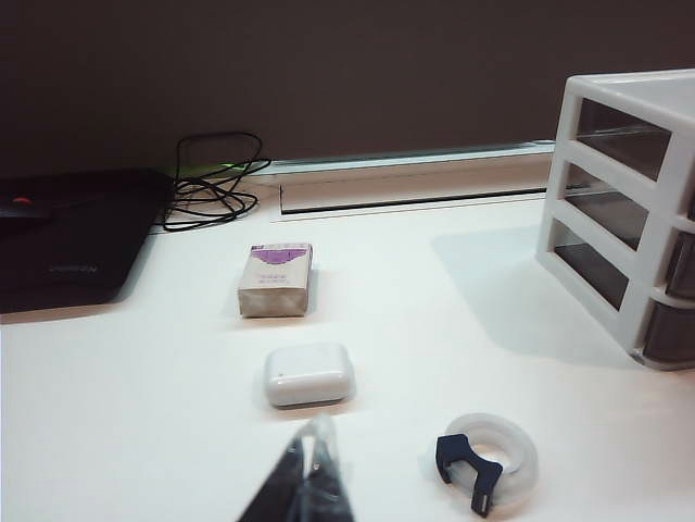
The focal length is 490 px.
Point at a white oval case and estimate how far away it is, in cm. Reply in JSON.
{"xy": [308, 373], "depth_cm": 30.4}
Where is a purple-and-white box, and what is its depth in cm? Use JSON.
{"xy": [276, 278], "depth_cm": 38.6}
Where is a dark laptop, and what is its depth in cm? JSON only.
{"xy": [65, 234], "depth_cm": 47.2}
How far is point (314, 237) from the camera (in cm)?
50.8
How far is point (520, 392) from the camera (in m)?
0.315
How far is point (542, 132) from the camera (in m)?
0.678
